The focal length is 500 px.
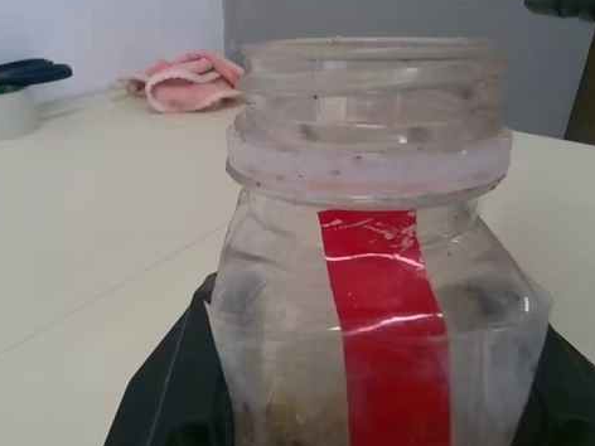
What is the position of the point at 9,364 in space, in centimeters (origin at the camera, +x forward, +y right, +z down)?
(23.8, -13.8, 6.8)

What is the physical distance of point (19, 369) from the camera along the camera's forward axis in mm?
235

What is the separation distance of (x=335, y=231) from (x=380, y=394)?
0.02m

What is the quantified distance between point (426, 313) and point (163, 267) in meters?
0.28

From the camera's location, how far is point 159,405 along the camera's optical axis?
6.1 cm

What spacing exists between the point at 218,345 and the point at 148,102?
2.124ft

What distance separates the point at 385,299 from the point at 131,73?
741 mm

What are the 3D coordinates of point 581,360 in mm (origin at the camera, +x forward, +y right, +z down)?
(68, 40, 19)

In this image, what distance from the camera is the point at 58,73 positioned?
565 millimetres

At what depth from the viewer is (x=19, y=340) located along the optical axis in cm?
25.3

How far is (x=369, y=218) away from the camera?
0.210 ft

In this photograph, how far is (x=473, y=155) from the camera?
0.203 ft

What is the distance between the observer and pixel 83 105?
64.1 cm

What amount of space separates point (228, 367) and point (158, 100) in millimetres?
596

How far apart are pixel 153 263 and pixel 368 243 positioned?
0.904 ft

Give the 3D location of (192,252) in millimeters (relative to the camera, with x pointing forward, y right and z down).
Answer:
(331, -69, 20)

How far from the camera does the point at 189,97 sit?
0.62 m

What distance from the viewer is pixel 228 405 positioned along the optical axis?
63 millimetres
